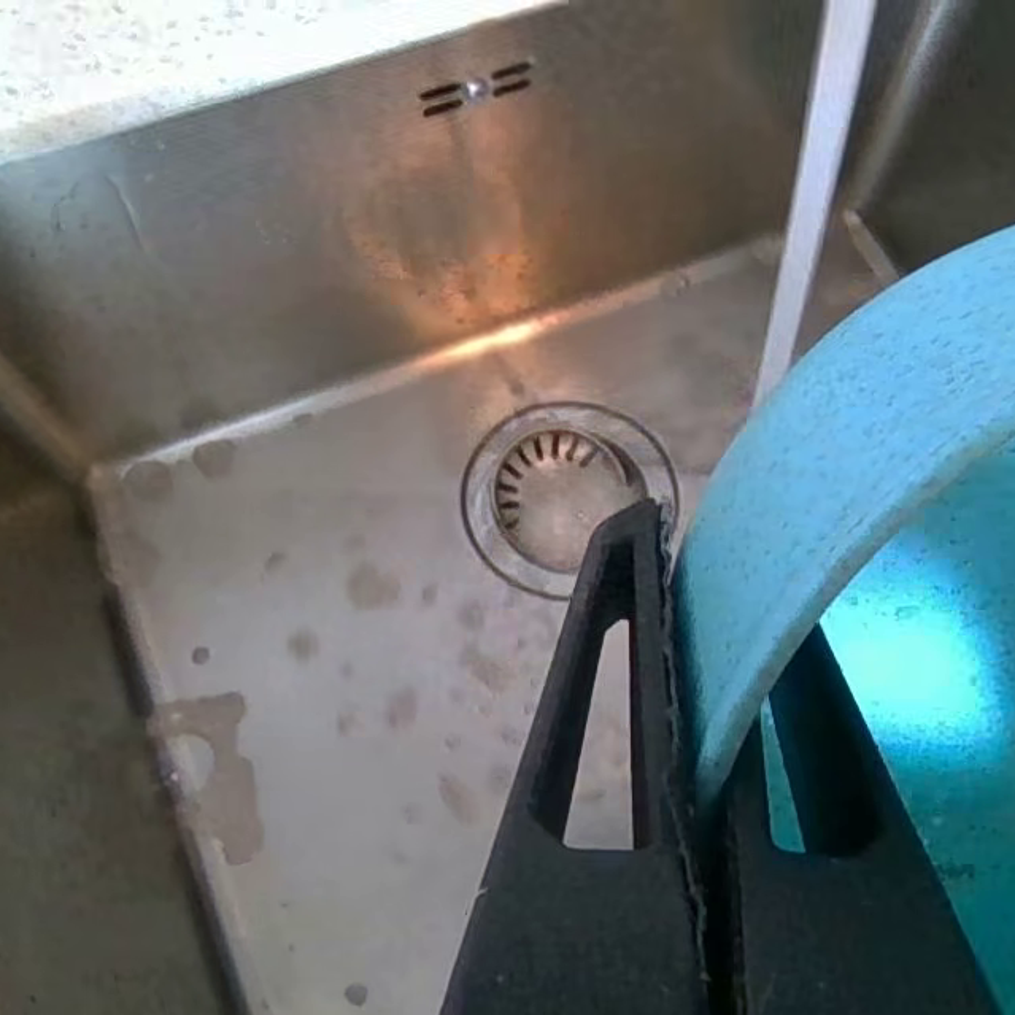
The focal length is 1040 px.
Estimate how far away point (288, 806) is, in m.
0.490
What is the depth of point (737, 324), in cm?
60.1
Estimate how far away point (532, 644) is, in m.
0.531
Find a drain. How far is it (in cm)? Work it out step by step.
Location: (572, 463)
Endpoints: (478, 552), (643, 427)
Span in the image = √((643 − 478)² + (552 − 427)²) = 207 px
Actual span ≈ 11.6 cm
Distance = focal length × actual span ÷ span in the image = 1040 × 11.6 ÷ 207 = 58.3 cm
